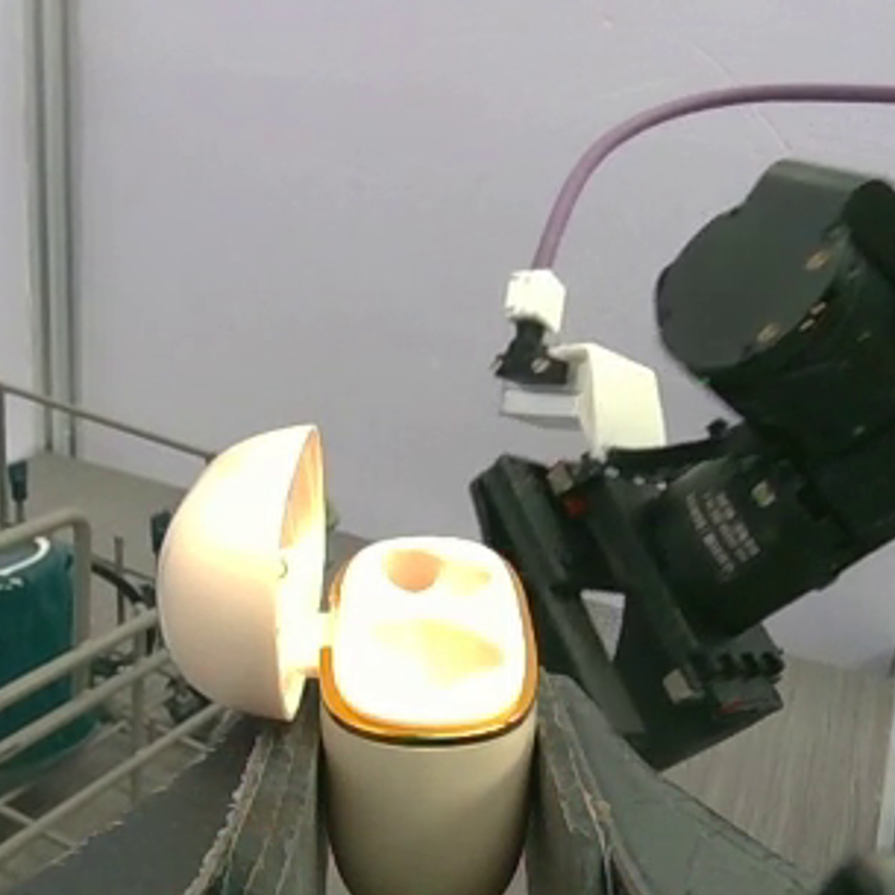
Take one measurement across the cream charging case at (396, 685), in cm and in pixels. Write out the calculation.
Physical span: about 5.3 cm
Edge pixels: (218, 456), (522, 848)
Span in the image = sqrt((522 - 218)^2 + (848 - 456)^2) = 496 px
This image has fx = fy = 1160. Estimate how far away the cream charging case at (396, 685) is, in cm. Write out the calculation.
Distance = focal length * physical span / span in the image = 1160 * 5.3 / 496 = 12.4 cm
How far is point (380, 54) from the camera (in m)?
0.81
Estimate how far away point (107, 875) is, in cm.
8.1
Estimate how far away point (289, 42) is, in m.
0.83
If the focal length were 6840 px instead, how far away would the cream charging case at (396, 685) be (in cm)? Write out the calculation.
Distance = focal length * physical span / span in the image = 6840 * 5.3 / 496 = 73.1 cm
